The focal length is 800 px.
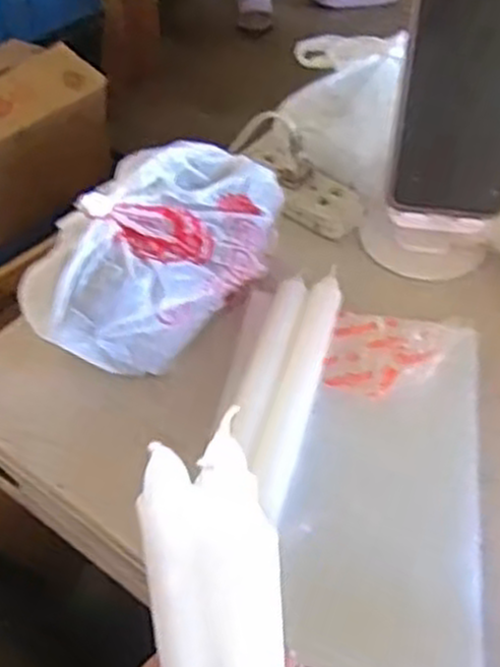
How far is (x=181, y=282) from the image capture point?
50.5cm

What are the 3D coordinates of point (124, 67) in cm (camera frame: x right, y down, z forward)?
(-33.2, -69.3, 211.9)

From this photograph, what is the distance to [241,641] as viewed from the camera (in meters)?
0.280

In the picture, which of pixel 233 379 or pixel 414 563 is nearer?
pixel 414 563

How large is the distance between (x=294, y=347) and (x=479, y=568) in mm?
172

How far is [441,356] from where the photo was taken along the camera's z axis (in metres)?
0.533

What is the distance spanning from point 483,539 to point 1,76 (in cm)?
131.9

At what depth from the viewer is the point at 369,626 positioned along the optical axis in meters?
0.414

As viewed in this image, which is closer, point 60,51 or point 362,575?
point 362,575

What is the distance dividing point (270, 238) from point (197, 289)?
0.091m

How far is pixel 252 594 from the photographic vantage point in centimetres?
27.6

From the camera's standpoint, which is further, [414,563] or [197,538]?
[414,563]

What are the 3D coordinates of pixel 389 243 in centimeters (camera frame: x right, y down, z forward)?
(10.6, -6.8, 63.3)

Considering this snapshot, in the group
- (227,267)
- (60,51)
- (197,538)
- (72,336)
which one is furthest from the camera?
(60,51)

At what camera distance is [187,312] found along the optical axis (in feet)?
1.681

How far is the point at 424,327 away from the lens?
21.80 inches

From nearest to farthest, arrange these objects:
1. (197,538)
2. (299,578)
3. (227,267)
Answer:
(197,538) → (299,578) → (227,267)

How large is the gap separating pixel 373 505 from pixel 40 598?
2.328 ft

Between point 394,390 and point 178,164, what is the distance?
0.210 meters

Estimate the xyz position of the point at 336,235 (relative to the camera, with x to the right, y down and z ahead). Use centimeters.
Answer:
(6.6, -7.5, 63.5)

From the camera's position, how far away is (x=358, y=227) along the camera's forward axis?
25.32 inches

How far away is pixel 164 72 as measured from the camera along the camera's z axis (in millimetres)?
2306

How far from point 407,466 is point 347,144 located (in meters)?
0.282
